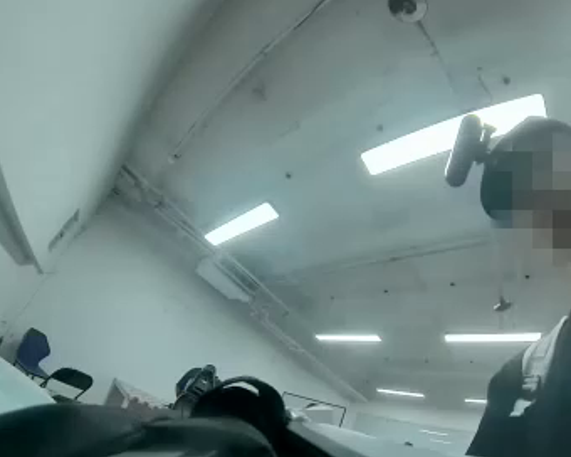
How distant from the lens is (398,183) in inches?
103.10

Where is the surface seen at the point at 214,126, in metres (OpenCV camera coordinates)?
(-0.724, -1.106, 2.692)

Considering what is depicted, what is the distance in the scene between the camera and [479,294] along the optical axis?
319.2 cm

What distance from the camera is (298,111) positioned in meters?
2.40

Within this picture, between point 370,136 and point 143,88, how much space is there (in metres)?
1.92

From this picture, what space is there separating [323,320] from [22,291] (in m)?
5.00

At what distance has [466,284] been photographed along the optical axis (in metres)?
3.18

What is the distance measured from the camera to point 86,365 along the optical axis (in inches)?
94.41

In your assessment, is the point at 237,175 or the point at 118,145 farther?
the point at 237,175

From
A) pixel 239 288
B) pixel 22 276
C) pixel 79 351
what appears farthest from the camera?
pixel 239 288

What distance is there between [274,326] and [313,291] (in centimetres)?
96.8

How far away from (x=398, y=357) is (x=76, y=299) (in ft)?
20.37

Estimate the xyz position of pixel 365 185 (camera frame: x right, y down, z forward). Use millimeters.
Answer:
(839, -470, 2764)

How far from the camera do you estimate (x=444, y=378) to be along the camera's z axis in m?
4.93

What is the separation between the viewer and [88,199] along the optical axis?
2.48m

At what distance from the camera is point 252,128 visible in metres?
2.63

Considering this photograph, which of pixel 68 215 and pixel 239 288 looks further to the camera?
pixel 239 288

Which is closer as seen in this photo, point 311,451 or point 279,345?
point 311,451

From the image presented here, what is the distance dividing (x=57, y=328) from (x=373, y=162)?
4.01 meters

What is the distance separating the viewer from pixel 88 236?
10.209 feet

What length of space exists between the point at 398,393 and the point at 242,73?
21.653 ft

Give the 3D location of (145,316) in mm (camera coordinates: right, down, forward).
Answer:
(-2093, 1227, 3252)

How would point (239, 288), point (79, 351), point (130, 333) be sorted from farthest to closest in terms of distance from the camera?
1. point (239, 288)
2. point (130, 333)
3. point (79, 351)
